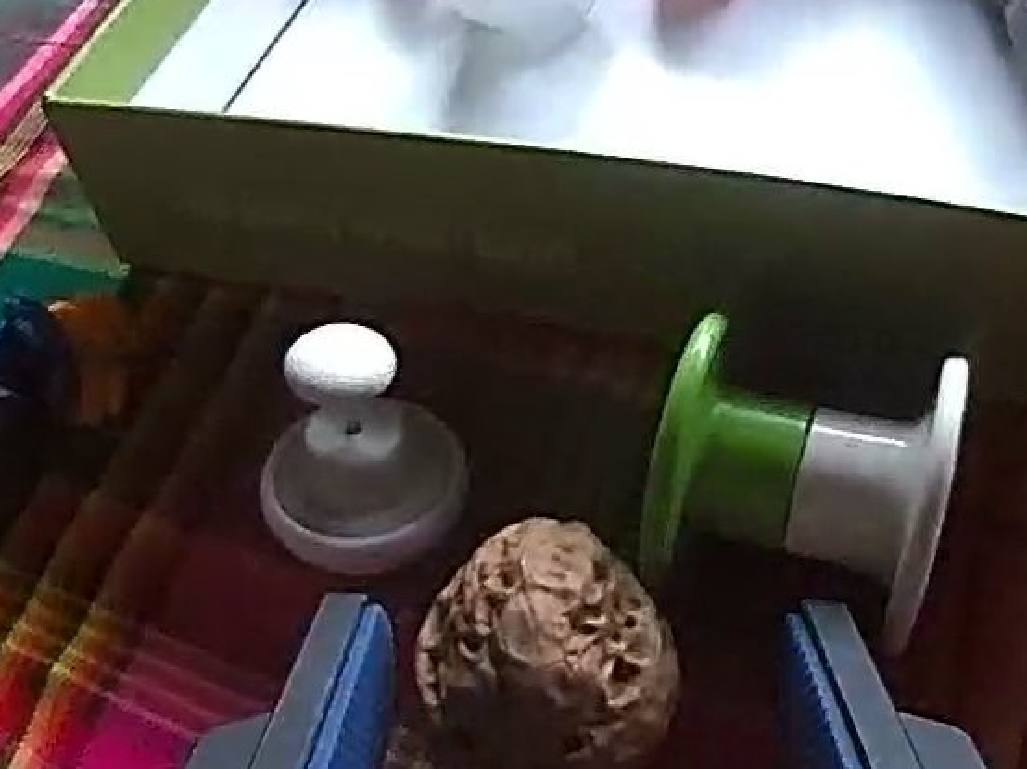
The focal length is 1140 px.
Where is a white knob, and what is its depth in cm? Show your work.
Location: (358, 480)
Edge pixels: (279, 435), (468, 473)
Apparent span = √((468 - 279)² + (473 - 435)²) = 193 px
Real span ≈ 2.4 cm
Distance = focal length · real span / apparent span = 1140 · 2.4 / 193 = 14.2 cm
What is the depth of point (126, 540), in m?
0.149
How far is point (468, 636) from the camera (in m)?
0.111
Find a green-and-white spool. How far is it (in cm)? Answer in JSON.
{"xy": [803, 471], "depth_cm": 11.9}
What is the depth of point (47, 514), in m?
0.153
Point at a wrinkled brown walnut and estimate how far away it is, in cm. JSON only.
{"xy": [551, 668], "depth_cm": 10.7}
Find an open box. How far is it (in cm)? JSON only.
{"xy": [877, 304], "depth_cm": 13.3}
